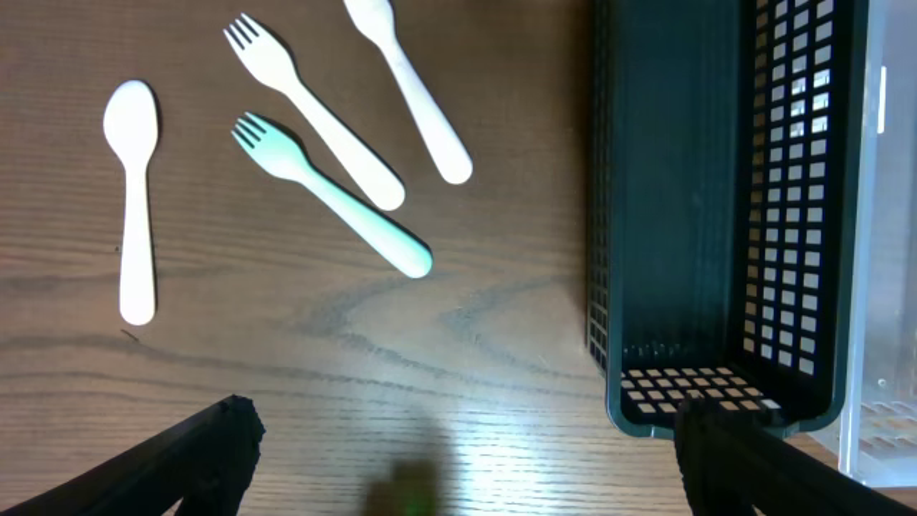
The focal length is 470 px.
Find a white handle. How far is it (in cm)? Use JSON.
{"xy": [374, 177], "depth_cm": 30.8}
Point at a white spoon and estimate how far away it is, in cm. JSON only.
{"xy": [132, 126], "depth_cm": 30.0}
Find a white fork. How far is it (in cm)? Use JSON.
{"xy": [262, 55], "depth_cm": 29.8}
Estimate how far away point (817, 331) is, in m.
0.252
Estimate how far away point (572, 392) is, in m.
0.329
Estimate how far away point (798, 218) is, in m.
0.265
